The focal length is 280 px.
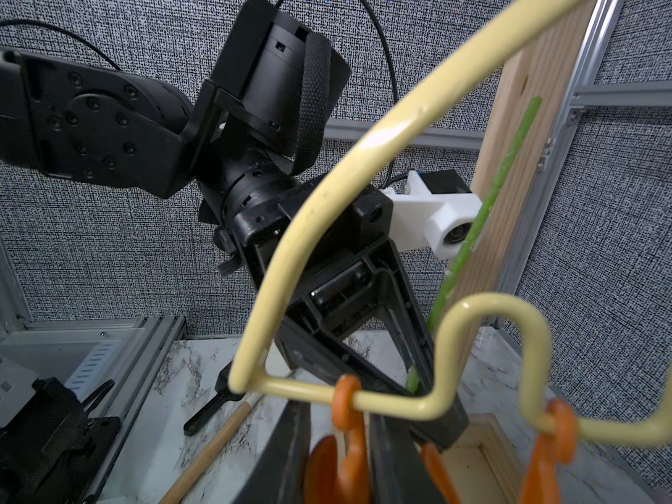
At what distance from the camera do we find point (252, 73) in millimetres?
153

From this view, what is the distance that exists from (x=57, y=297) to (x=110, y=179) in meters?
0.614

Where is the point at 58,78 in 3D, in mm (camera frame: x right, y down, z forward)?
(-138, -80, 139)

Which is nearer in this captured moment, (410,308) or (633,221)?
(410,308)

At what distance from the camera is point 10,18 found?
398mm

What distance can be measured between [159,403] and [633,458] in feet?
2.419

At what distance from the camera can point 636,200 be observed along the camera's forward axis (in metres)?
0.441

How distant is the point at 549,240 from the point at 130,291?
2.886ft

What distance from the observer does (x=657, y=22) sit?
0.406 metres

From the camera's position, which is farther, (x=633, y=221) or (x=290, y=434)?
(x=633, y=221)

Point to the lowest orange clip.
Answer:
[356,472]

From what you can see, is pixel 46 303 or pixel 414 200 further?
pixel 46 303

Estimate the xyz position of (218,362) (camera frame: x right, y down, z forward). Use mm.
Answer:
(-218, 190, 529)

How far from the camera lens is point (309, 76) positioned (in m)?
0.137

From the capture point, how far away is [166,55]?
437 millimetres

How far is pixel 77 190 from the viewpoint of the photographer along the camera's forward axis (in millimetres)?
498

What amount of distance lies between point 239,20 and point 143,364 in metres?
0.556

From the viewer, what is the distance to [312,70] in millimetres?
137
